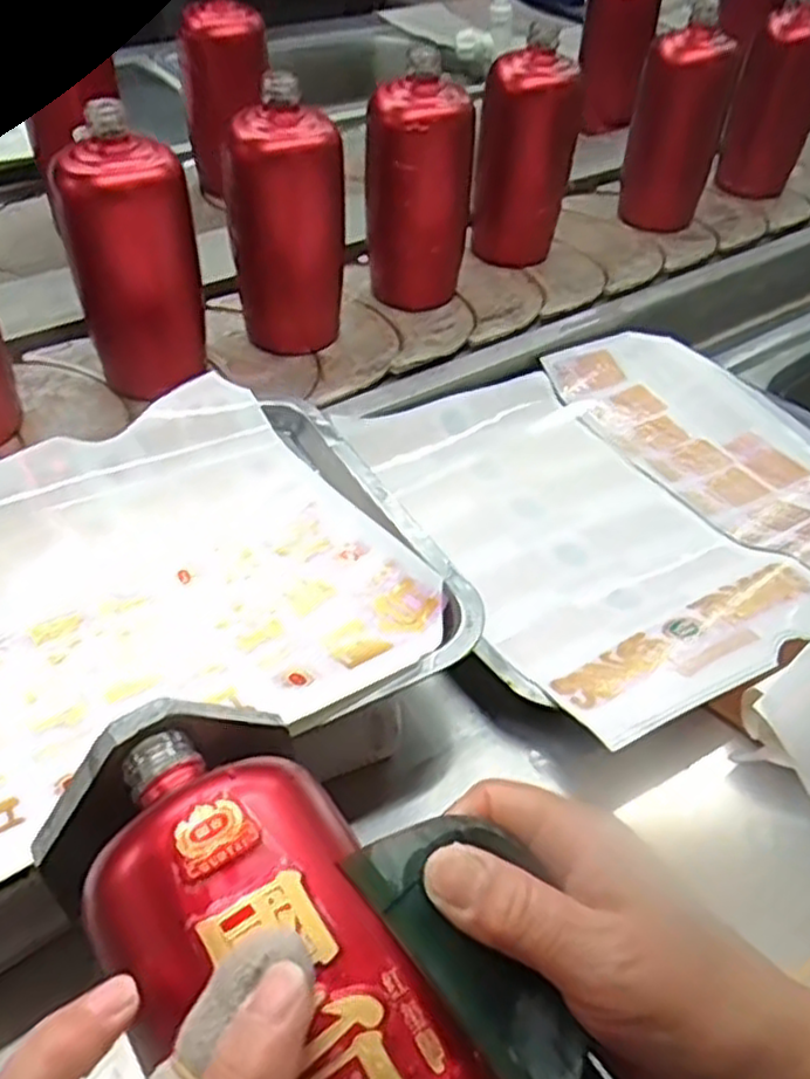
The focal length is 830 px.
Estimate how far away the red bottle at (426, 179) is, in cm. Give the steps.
Edge pixels: (421, 47), (419, 312)
Real span ≈ 21.7 cm
Apparent span = √((421 - 419)² + (312 - 47)²) = 265 px
Depth = focal length · real span / apparent span = 830 · 21.7 / 265 = 68.0 cm
